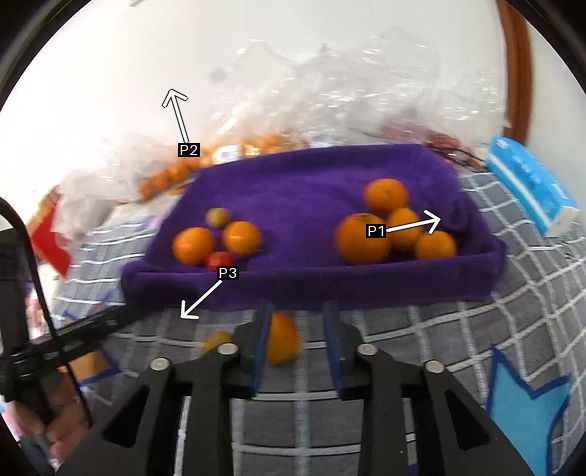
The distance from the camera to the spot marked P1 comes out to 19.6 cm.
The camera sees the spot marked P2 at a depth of 34.0 cm.
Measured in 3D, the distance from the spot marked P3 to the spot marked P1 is 26.3 cm.
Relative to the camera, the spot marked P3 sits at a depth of 17.8 cm.
